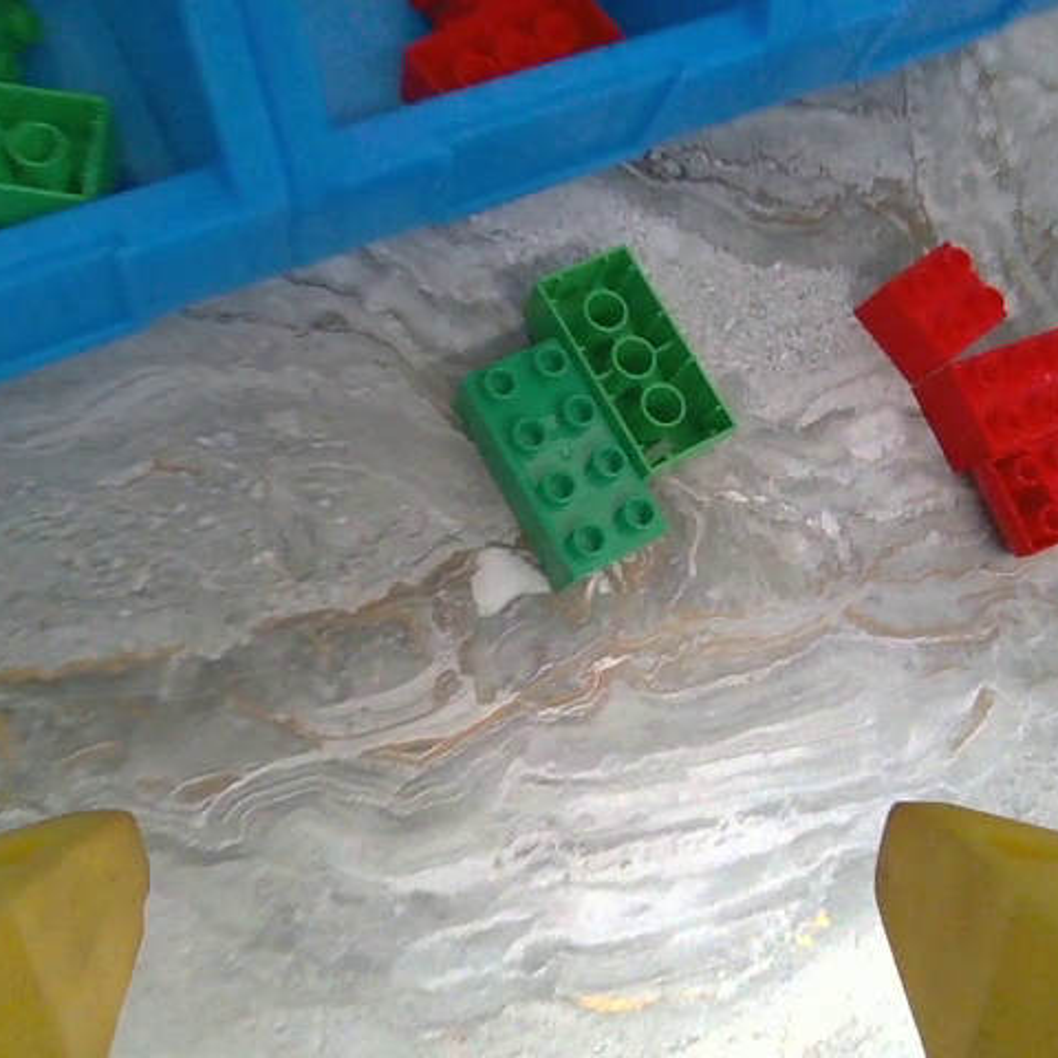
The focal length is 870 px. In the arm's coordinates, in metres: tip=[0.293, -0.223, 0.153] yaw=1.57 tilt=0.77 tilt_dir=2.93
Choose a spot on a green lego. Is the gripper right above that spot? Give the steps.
Green lego: pixel (541, 430)
Going straight down, the gripper lands at: (404, 823)
Error right in the picture ≈ 0.031 m
Error up in the picture ≈ 0.101 m
Picture right, in the arm's axes = (cos(yaw), sin(yaw)) = (cos(1.57), sin(1.57)) = (0.001, 1.000)
Picture up, in the arm's axes = (-sin(yaw), cos(yaw)) = (-1.000, 0.001)
Move = error right × picture right + error up × picture up = 0.031 × (0.001, 1.000) + 0.101 × (-1.000, 0.001) = (-0.101, 0.031) m
New position = tip + move = (0.293, -0.223) + (-0.101, 0.031) = (0.192, -0.192) m
Length of the move = √((-0.101)² + 0.031²) = 0.106 m
Lined up (within 0.02 m)? 0.106 ≥ 0.02, so no
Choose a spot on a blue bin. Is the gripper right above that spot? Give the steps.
Blue bin: pixel (276, 155)
Going straight down, the gripper lands at: (404, 823)
Error right in the picture ≈ -0.038 m
Error up in the picture ≈ 0.143 m
Picture right, in the arm's axes = (cos(yaw), sin(yaw)) = (cos(1.57), sin(1.57)) = (0.001, 1.000)
Picture up, in the arm's axes = (-sin(yaw), cos(yaw)) = (-1.000, 0.001)
Move = error right × picture right + error up × picture up = -0.038 × (0.001, 1.000) + 0.143 × (-1.000, 0.001) = (-0.143, -0.038) m
New position = tip + move = (0.293, -0.223) + (-0.143, -0.038) = (0.150, -0.261) m
Length of the move = √((-0.143)² + (-0.038)²) = 0.148 m
Lined up (within 0.02 m)? 0.148 ≥ 0.02, so no
